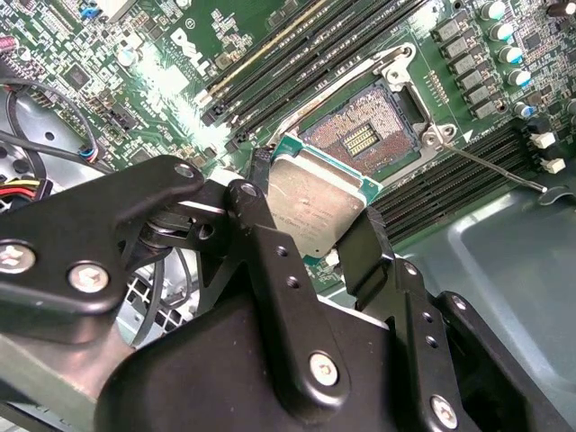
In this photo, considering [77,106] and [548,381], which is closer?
[548,381]

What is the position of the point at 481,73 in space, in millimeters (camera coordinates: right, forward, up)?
(110, 200, 79)

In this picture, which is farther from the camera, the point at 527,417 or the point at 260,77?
the point at 260,77

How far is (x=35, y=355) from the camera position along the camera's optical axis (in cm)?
5.9

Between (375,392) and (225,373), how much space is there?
0.032 meters

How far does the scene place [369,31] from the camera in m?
0.190

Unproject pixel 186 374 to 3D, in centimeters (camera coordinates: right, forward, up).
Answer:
(-1.7, 6.0, -2.7)

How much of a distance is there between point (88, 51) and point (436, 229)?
24.8 centimetres

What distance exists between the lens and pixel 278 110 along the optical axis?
0.695 feet

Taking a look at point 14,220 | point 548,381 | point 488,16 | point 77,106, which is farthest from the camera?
point 77,106

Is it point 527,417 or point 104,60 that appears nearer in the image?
point 527,417

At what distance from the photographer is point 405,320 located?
94 millimetres

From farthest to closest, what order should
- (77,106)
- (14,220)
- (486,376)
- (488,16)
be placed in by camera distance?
1. (77,106)
2. (488,16)
3. (486,376)
4. (14,220)

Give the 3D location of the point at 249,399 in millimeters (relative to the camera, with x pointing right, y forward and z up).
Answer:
(-6, 61, -32)

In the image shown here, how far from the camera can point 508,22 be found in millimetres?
188

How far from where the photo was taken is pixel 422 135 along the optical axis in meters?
0.216

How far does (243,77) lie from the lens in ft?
0.668

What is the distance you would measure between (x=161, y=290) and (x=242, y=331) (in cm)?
15.8

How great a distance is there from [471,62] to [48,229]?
0.211m

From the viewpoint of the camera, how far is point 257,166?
0.140 m

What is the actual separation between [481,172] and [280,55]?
0.484 ft

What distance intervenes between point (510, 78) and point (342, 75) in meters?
0.095

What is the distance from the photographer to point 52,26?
0.193 m
